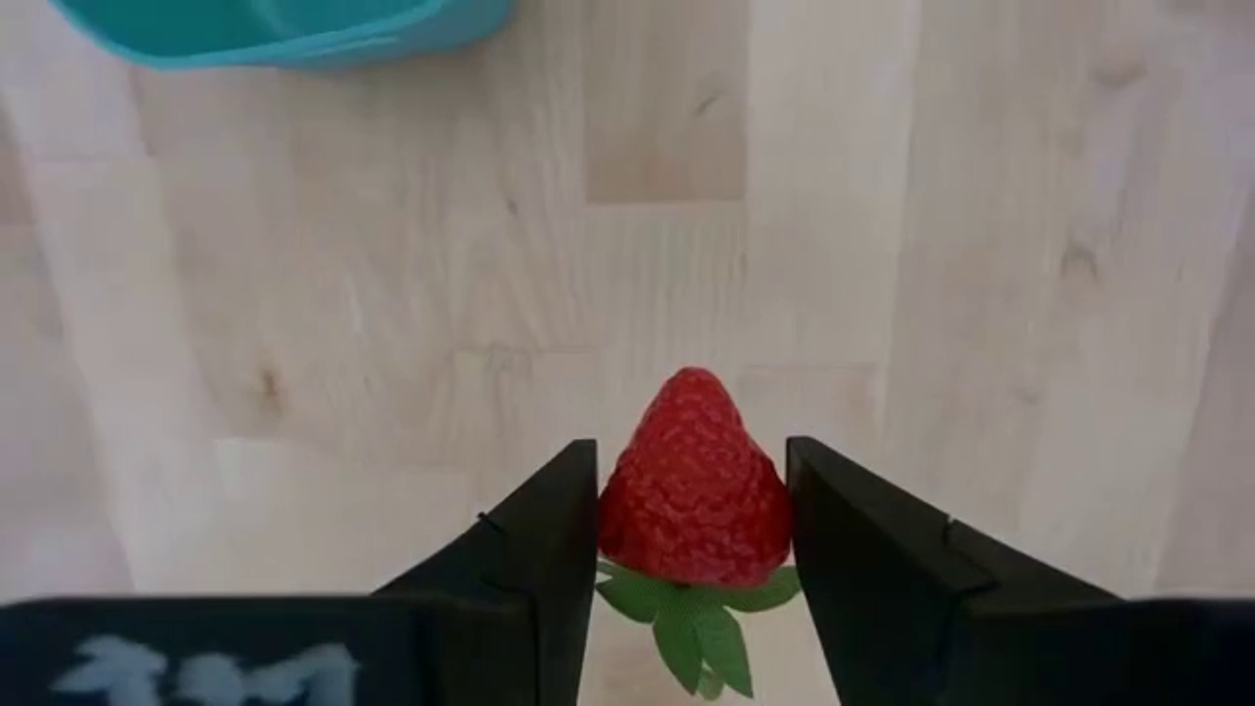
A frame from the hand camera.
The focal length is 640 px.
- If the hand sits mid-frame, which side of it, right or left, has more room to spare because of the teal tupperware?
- right
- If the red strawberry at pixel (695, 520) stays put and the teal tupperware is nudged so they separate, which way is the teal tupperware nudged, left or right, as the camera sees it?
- left
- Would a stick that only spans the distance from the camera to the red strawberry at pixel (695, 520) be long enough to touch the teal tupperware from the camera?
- no
